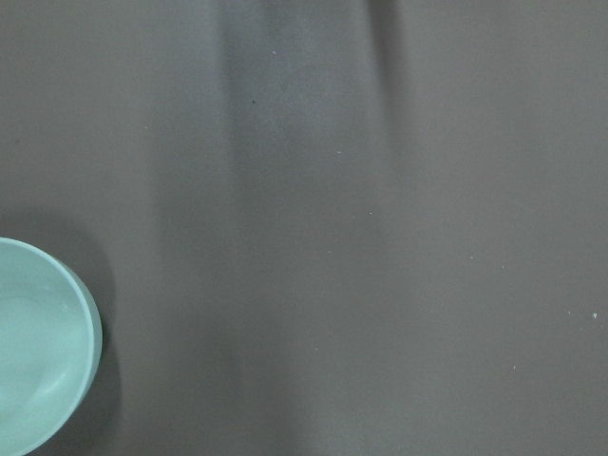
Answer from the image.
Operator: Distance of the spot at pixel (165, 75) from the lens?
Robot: Looking through the camera, the spot at pixel (165, 75) is about 34.6 centimetres away.
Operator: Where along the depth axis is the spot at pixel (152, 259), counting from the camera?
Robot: The range from the camera to the spot at pixel (152, 259) is 32.8 centimetres.
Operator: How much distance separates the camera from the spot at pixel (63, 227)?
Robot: In camera coordinates, the spot at pixel (63, 227) has a depth of 33.0 centimetres.
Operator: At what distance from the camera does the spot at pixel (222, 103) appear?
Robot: The image puts the spot at pixel (222, 103) at a depth of 34.4 centimetres.
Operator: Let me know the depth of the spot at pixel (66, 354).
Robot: Looking through the camera, the spot at pixel (66, 354) is about 31.3 centimetres away.
